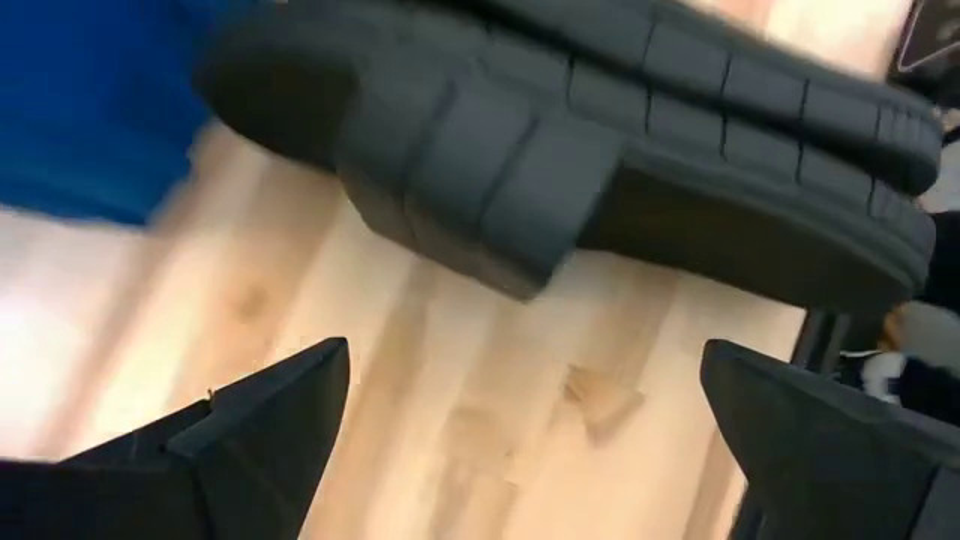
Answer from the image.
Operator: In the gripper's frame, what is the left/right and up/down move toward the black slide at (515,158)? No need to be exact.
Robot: You'd go 1 mm to the left and 38 mm up.
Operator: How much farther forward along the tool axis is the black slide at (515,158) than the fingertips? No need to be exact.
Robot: 53 mm more.
